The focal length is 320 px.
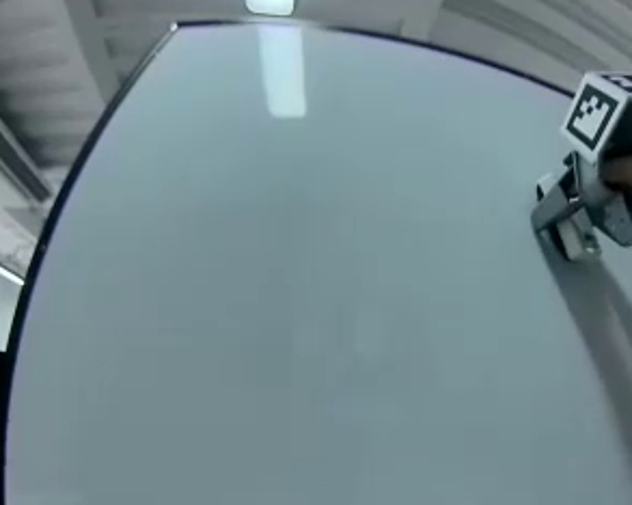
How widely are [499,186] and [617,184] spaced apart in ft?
0.473

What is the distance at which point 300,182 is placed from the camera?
13.49 inches

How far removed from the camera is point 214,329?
0.271 meters

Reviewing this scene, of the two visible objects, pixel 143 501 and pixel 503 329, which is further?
pixel 503 329

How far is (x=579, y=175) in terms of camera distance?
24.2cm

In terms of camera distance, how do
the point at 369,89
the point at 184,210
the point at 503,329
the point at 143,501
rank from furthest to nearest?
the point at 369,89 > the point at 184,210 > the point at 503,329 > the point at 143,501

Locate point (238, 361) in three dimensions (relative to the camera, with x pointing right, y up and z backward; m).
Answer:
(-0.064, -0.082, -0.257)

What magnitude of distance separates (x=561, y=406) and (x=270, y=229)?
326 mm

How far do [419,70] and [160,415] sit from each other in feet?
1.687

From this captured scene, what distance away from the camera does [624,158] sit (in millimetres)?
207

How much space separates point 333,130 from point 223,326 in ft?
0.791

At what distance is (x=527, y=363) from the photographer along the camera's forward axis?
9.68 inches

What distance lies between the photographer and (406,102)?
0.414 m

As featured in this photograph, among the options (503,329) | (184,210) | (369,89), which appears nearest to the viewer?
(503,329)

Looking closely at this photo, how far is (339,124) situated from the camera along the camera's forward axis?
387 mm

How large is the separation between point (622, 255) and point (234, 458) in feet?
1.646

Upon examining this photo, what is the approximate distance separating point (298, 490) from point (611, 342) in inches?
14.24

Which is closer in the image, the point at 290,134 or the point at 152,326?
the point at 152,326

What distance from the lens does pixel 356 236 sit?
311 mm

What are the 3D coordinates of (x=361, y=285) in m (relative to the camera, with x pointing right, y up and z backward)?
(0.038, -0.028, -0.286)

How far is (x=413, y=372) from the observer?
0.810ft

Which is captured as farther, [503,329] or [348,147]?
[348,147]

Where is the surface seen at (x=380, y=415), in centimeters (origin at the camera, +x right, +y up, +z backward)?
(4.6, -12.6, -23.1)
